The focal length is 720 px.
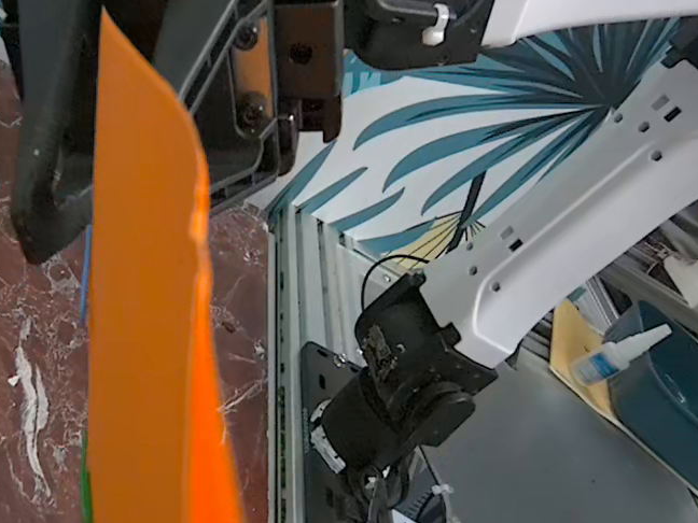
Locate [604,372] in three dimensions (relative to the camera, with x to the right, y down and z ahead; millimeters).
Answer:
(289, 124, 969)

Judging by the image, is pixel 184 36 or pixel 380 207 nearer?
pixel 184 36

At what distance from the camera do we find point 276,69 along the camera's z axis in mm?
211

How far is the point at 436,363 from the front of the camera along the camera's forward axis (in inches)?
19.81

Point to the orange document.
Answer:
(147, 285)

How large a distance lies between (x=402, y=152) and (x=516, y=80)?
12.8 cm

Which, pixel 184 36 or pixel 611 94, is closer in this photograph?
pixel 184 36

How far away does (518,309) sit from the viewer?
500 millimetres

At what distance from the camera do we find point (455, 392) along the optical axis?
1.667 feet

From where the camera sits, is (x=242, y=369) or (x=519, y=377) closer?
(x=242, y=369)

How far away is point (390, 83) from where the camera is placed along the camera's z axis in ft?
2.544

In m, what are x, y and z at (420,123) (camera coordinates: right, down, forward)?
(0.066, -0.137, 0.803)

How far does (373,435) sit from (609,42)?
448mm

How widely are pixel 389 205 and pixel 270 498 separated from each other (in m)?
0.416

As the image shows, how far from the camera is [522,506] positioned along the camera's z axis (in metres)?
0.713

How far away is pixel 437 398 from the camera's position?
0.508m

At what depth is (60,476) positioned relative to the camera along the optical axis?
413mm

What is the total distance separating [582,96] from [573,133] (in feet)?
0.129
